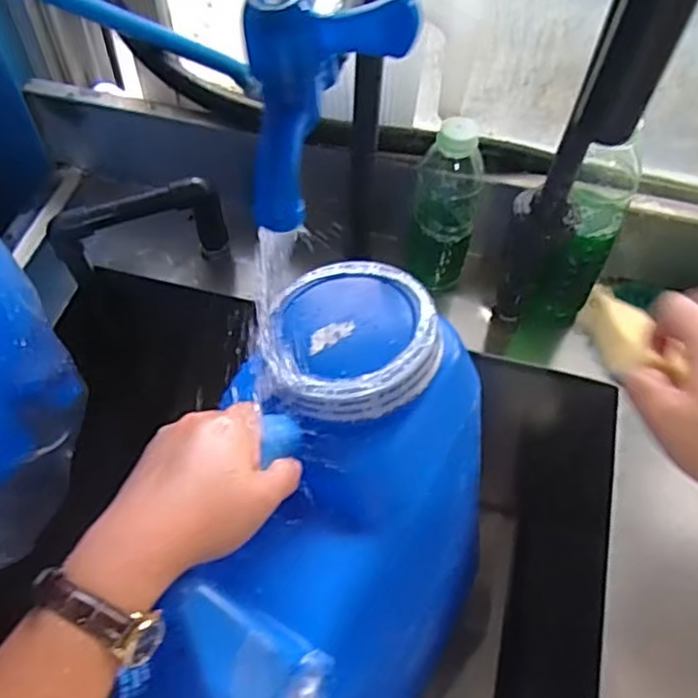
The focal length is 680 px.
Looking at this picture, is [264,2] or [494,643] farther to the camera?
[494,643]

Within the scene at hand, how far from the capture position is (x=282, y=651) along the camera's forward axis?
0.377 m

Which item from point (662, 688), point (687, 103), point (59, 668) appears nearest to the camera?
point (59, 668)

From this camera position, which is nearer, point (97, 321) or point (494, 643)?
point (97, 321)

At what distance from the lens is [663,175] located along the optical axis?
0.690m

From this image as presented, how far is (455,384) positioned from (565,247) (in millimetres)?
179

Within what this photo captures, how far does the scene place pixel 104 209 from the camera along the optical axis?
0.595 metres

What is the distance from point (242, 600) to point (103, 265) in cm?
39.2

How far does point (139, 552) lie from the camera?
1.057 ft

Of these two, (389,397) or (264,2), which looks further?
(389,397)

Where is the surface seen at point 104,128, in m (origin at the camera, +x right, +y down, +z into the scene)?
(-0.244, -0.220, 0.671)

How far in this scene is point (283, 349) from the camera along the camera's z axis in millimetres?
449

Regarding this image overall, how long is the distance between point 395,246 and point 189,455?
386 mm

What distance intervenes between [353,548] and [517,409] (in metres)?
0.497

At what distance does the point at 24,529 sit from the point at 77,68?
0.510m

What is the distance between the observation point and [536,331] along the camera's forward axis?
65.9cm

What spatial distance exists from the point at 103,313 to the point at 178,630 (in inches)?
18.01

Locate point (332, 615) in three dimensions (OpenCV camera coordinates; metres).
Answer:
(-0.010, 0.161, 0.409)

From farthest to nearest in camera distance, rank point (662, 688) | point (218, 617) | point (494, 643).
point (494, 643), point (662, 688), point (218, 617)

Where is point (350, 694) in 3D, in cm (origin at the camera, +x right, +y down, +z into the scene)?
(0.1, 21.6, 42.6)

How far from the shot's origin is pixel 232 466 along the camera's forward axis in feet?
1.195

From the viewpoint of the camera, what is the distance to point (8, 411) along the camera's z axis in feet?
1.609

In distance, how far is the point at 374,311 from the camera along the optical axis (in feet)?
1.504
